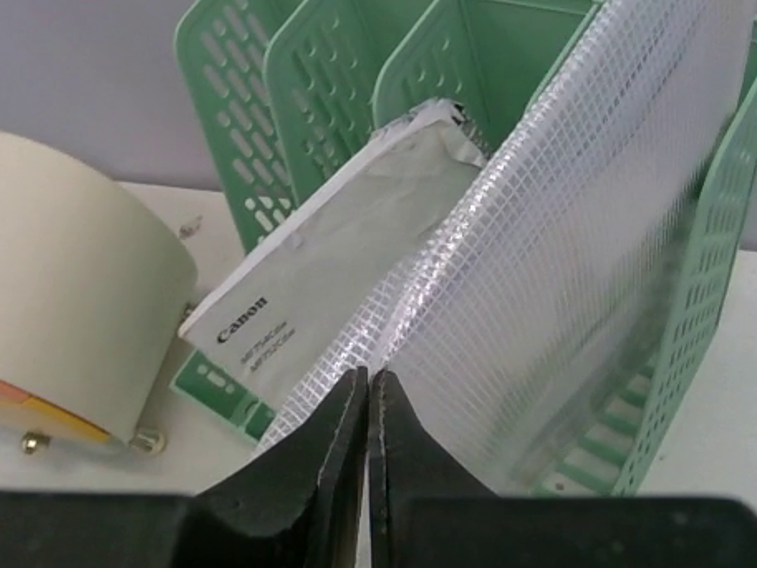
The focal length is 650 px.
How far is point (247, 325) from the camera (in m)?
0.310
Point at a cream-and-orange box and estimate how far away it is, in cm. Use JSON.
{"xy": [17, 280], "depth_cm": 42.8}
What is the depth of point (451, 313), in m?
0.156
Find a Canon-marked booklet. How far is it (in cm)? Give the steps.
Pixel: (340, 264)
Edges: (229, 375), (459, 106)
Apparent span = sqrt((459 - 229)**2 + (375 - 106)**2) = 354 px
Real span ~ 17.4 cm
Distance = focal length * real span / apparent span = 650 * 17.4 / 354 = 31.9 cm
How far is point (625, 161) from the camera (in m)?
0.195
